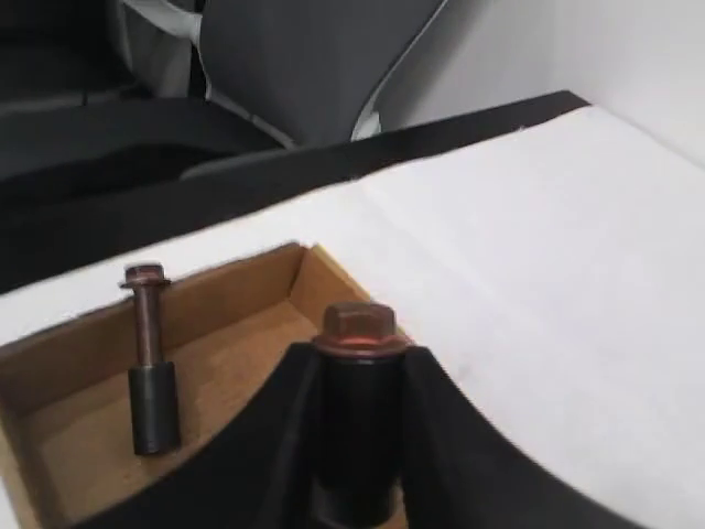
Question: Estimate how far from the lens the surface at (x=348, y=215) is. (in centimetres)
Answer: About 37.9 centimetres

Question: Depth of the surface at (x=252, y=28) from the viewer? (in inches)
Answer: About 33.0 inches

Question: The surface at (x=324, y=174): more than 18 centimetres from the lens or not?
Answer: Yes

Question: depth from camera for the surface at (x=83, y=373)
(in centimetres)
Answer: About 23.5 centimetres

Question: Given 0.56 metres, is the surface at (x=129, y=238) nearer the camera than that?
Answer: Yes

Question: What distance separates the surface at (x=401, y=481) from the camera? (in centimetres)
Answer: About 11.0 centimetres

